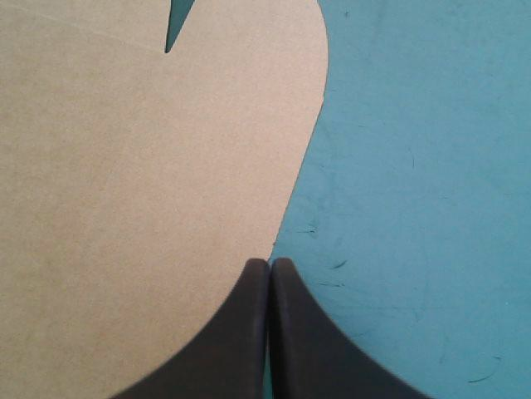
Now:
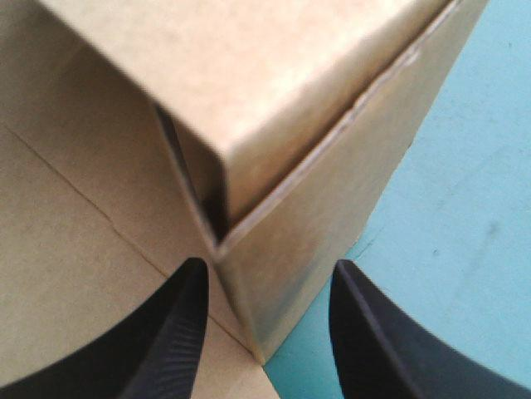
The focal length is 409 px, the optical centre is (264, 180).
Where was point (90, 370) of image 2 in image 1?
on the gripper
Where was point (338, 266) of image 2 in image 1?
on the gripper
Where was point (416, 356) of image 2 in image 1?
on the gripper
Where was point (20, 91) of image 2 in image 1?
out of view
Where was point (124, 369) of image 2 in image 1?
on the gripper
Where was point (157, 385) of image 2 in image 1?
on the gripper
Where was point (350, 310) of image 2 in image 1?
on the gripper
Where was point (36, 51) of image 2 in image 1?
out of view
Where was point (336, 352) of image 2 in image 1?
on the gripper
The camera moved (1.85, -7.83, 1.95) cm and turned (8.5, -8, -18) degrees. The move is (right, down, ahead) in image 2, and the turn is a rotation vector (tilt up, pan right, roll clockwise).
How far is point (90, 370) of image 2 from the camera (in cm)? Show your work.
Same point in image 1: it moves with the camera, so can't triangulate
Depth by eye ~ 6.5 cm
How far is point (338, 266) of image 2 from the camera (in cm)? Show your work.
Same point in image 1: it moves with the camera, so can't triangulate
Depth by eye ~ 11.2 cm
